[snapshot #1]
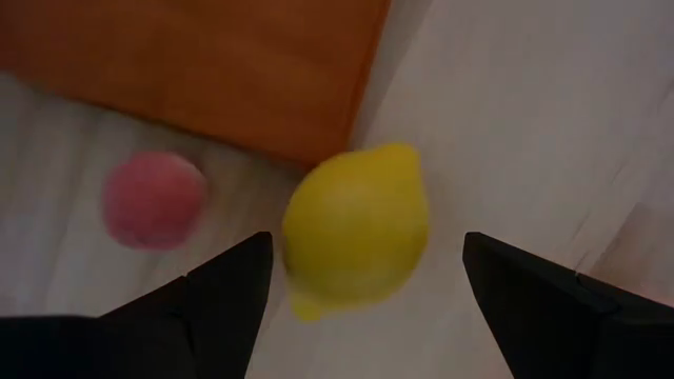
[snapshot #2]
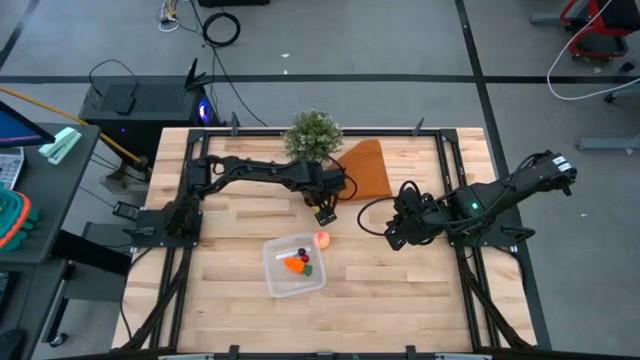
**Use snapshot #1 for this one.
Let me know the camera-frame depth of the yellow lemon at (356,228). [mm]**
approx. 85 millimeters

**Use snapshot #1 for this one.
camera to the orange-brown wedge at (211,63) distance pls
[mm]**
approx. 104 millimeters

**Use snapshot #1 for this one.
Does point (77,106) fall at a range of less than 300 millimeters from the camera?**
yes

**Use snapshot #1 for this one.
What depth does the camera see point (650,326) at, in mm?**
approx. 52 millimeters

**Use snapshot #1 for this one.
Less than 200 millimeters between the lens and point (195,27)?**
yes

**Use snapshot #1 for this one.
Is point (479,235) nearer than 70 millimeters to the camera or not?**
no

